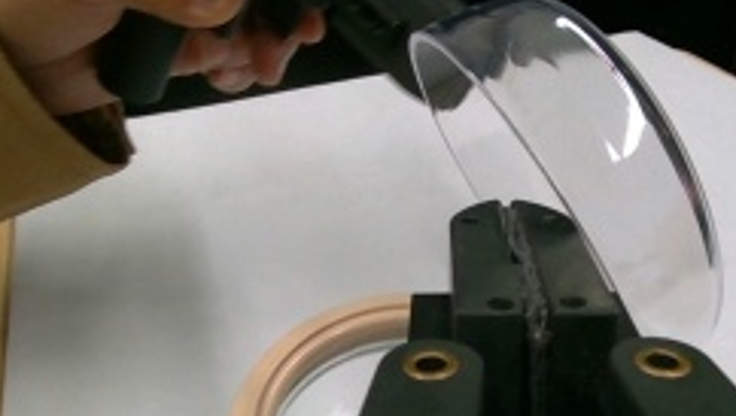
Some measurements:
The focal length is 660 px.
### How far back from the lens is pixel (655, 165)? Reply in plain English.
The z-distance from the camera to pixel (655, 165) is 3.5 inches.

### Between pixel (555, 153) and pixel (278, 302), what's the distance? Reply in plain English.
The distance separating pixel (555, 153) and pixel (278, 302) is roughly 9.2 inches.

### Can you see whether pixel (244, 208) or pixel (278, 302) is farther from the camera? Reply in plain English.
Checking pixel (244, 208) against pixel (278, 302), the farther from the camera turns out to be pixel (244, 208).

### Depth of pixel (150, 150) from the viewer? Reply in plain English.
The camera is separated from pixel (150, 150) by 16.7 inches.

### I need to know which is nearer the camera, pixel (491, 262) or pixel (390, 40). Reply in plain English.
When pixel (491, 262) and pixel (390, 40) are compared by distance to the camera, the closer is pixel (491, 262).

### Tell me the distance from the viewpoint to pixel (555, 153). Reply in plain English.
The distance from the camera to pixel (555, 153) is 3.5 inches.

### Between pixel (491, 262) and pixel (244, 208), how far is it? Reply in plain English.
Going straight from pixel (244, 208) to pixel (491, 262) covers 11.5 inches.

